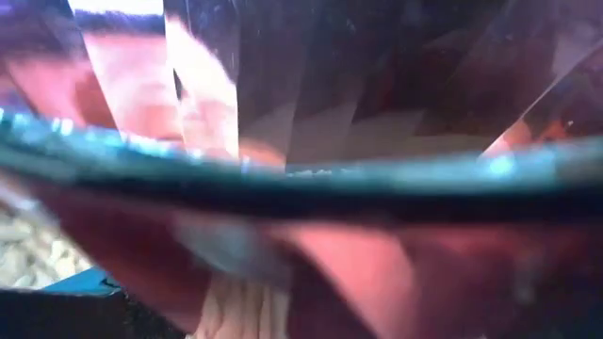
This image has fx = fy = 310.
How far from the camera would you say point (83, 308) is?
approx. 52 millimetres

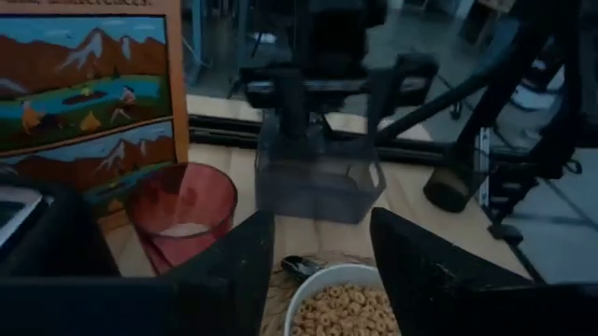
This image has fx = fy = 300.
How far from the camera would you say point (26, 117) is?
approx. 268 millimetres

